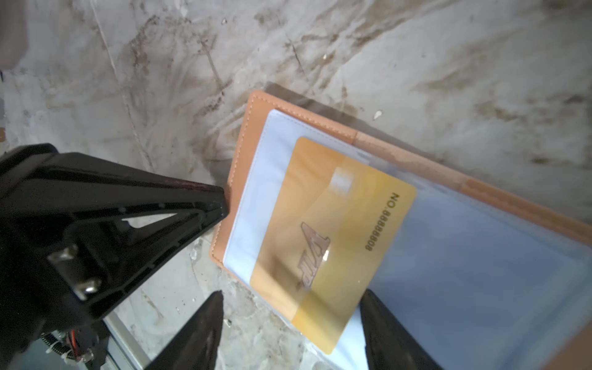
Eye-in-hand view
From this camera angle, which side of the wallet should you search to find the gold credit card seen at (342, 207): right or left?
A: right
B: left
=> B
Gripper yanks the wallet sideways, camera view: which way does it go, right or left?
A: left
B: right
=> A
